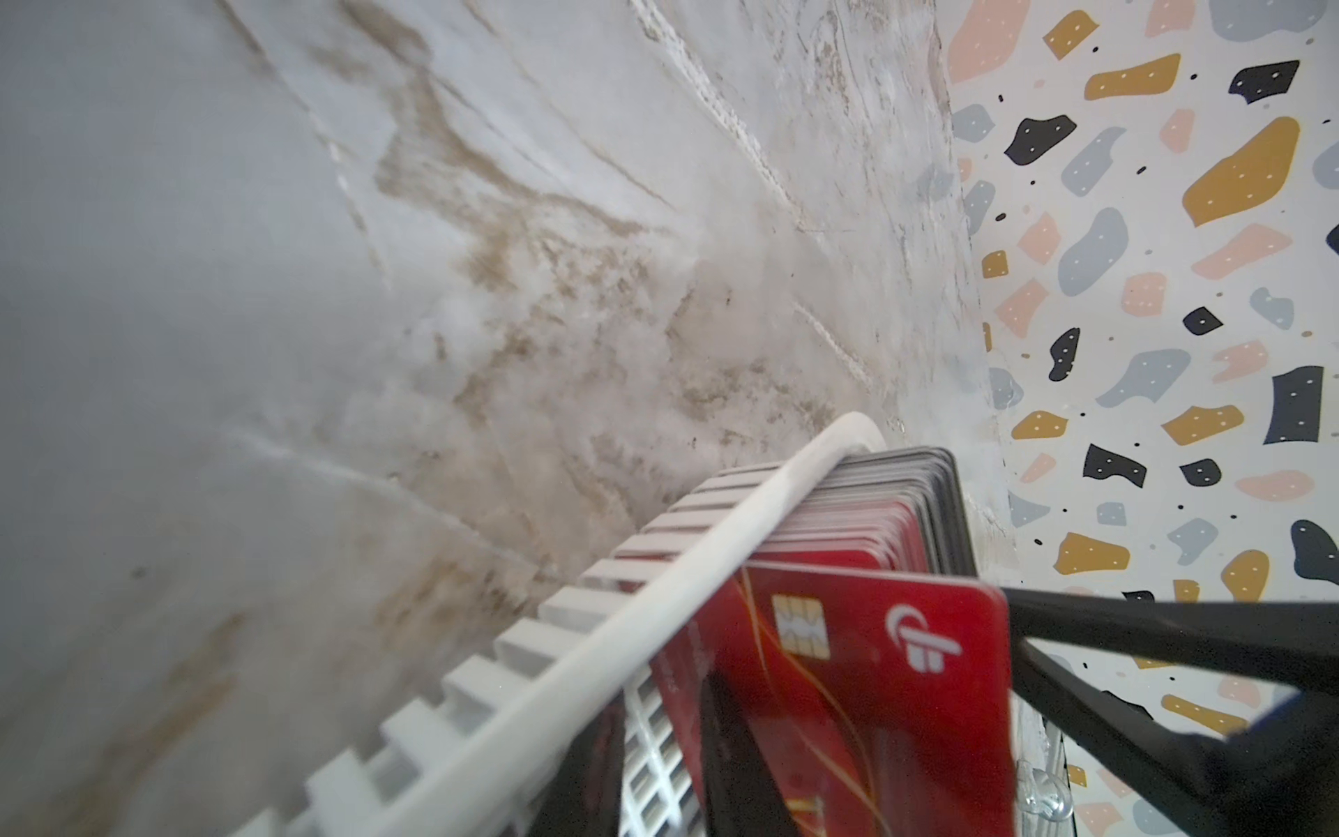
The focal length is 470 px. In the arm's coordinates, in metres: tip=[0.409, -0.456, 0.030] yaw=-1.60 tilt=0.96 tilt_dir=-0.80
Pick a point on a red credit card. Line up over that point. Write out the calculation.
Red credit card: pixel (862, 664)
Where the gripper would land: (640, 692)
Gap right in the image: about 0.004 m
Gap up in the image: about 0.013 m
Image right, in the arm's axes = (cos(yaw), sin(yaw)) = (cos(-1.60), sin(-1.60)) = (-0.029, -1.000)
Image up, in the arm's axes = (-sin(yaw), cos(yaw)) = (1.000, -0.029)
Move = gap right * image right + gap up * image up = 0.004 * (-0.029, -1.000) + 0.013 * (1.000, -0.029) = (0.013, -0.004) m
New position = tip + move = (0.409, -0.456) + (0.013, -0.004) = (0.422, -0.460) m
Distance to move = sqrt(0.013^2 + (-0.004)^2) = 0.014 m
Lined up before moving (within 0.02 m)? 0.014 < 0.02, so yes
